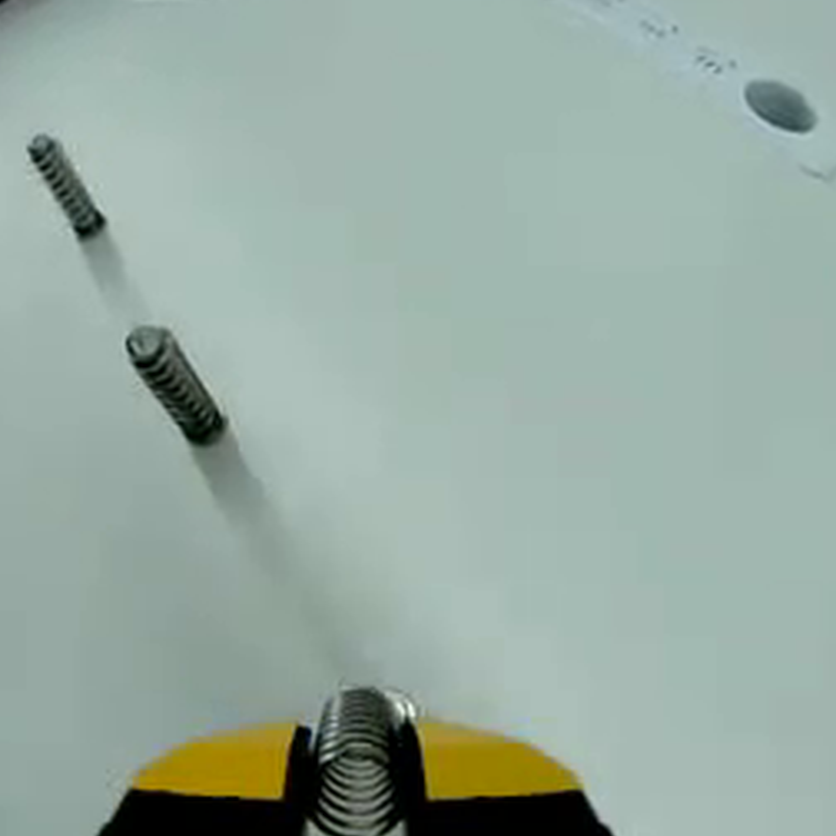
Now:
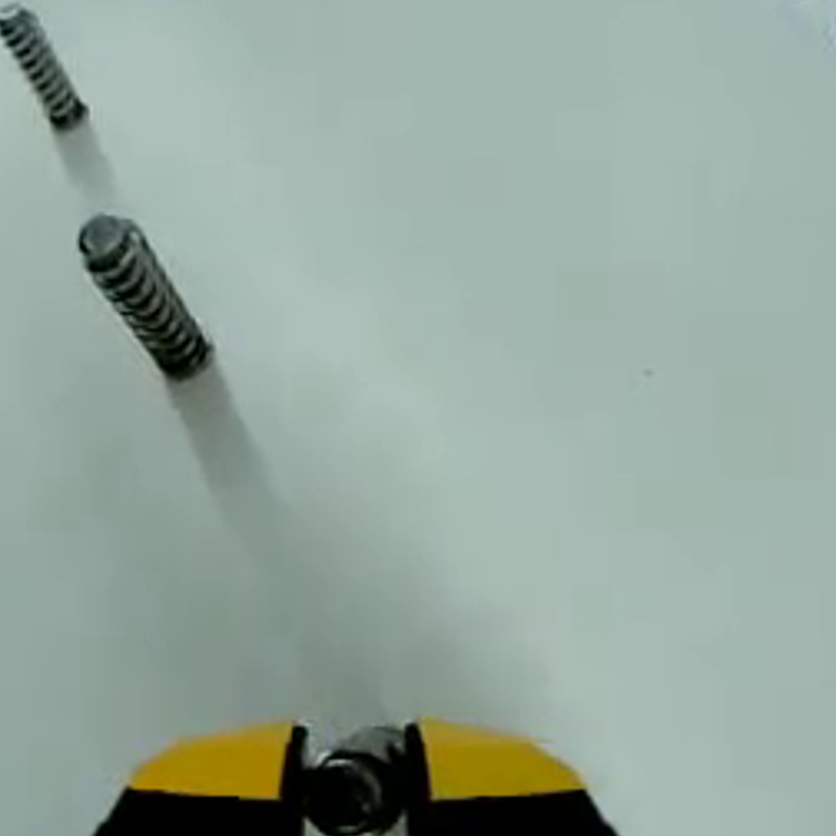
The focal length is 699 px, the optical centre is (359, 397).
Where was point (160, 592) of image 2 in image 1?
[196, 607]
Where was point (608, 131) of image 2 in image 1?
[534, 221]
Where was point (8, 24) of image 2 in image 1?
[38, 152]
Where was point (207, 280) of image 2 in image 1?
[217, 365]
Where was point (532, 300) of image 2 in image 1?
[472, 368]
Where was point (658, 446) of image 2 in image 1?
[573, 475]
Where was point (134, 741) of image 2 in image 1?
[179, 724]
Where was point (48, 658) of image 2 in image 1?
[107, 666]
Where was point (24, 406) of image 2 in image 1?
[76, 470]
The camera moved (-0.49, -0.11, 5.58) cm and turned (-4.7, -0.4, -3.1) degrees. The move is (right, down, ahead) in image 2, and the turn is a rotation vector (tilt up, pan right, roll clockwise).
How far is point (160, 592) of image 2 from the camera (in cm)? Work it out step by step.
In image 1: (196, 607)
Lens distortion: too large to triangulate
Estimated depth ≈ 16.6 cm
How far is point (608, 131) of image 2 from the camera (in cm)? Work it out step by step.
In image 1: (534, 221)
Lens distortion: too large to triangulate
Estimated depth ≈ 20.9 cm
